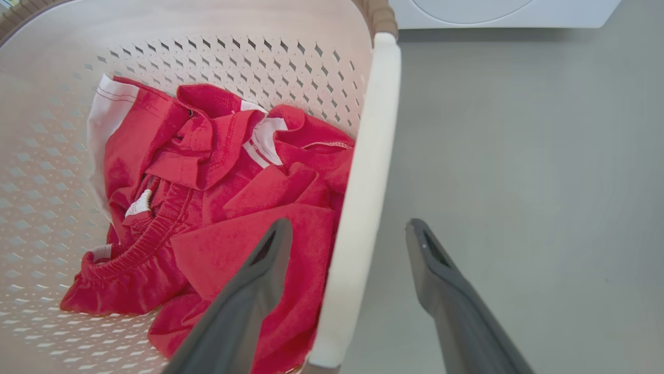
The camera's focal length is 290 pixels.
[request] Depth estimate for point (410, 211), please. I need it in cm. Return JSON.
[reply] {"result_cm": 21.6}
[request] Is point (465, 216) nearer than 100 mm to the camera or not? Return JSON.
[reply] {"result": false}
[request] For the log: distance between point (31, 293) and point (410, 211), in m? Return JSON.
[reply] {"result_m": 0.244}
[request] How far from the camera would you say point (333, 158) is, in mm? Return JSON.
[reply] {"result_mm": 221}
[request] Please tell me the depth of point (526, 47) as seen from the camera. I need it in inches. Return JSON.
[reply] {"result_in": 9.0}
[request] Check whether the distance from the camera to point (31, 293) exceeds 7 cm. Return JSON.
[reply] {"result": true}
